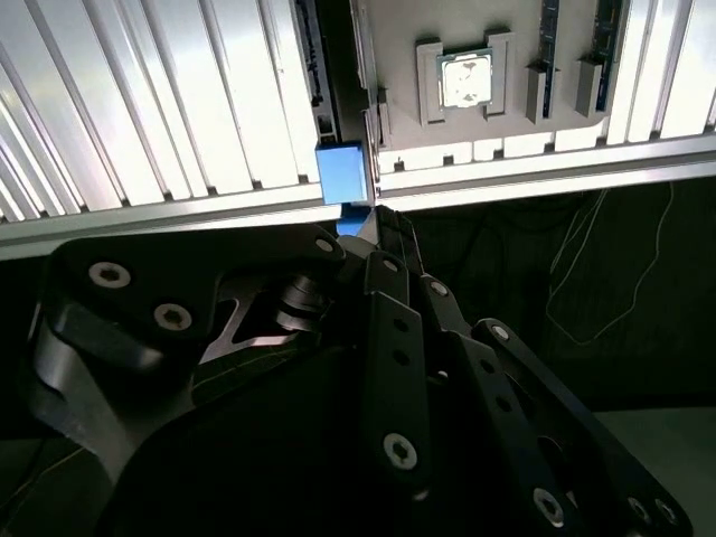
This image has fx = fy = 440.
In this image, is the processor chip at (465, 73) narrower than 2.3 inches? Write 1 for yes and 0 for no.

1

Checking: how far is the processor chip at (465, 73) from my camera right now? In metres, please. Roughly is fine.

The processor chip at (465, 73) is at a depth of 0.30 metres.

